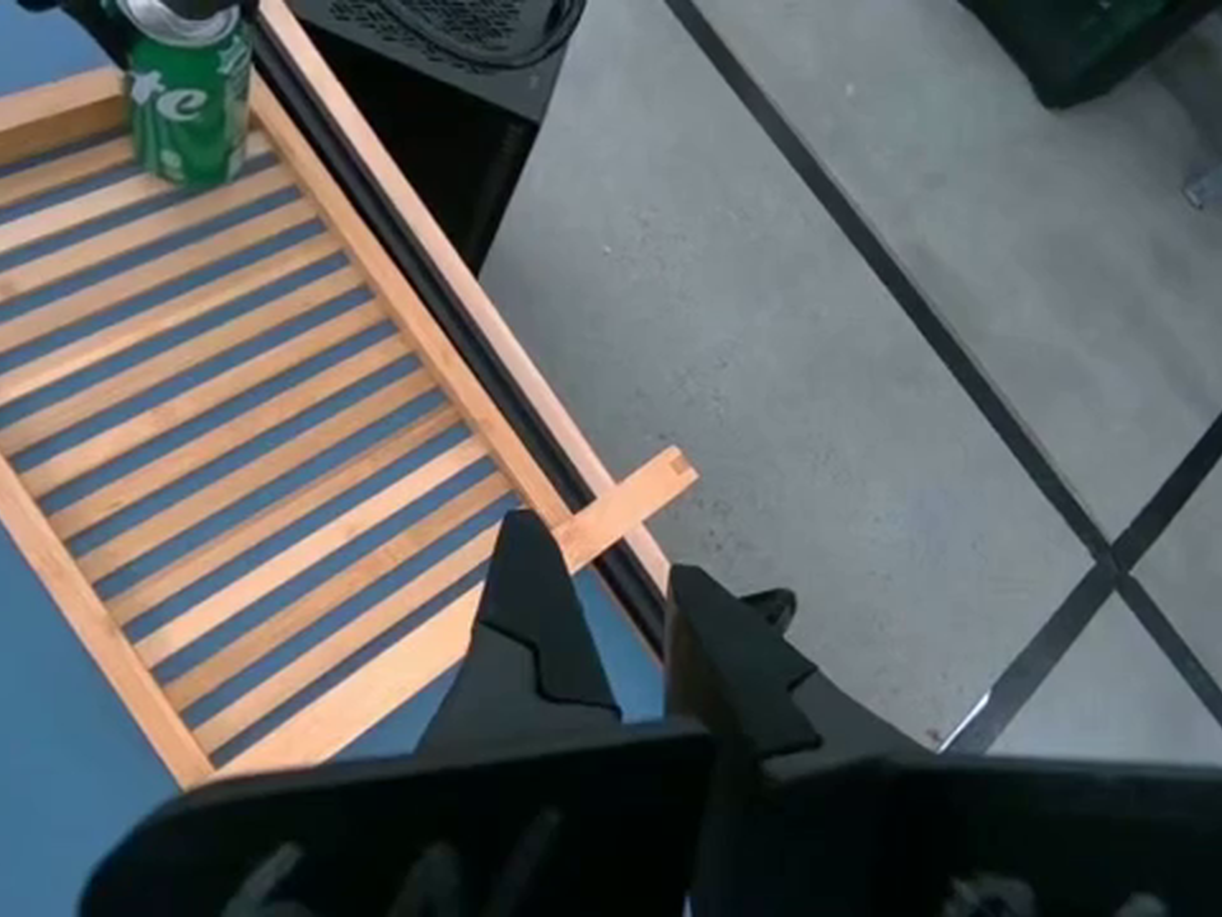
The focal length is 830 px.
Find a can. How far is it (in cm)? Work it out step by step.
Pixel: (187, 77)
Edges: (128, 92), (245, 92)
Span in the image = 245 − 128 = 117 px
Actual span ≈ 5.6 cm
Depth = focal length × actual span ÷ span in the image = 830 × 5.6 ÷ 117 = 39.7 cm
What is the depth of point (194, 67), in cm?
39.9
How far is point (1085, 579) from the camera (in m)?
1.731
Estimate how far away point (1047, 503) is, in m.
1.763
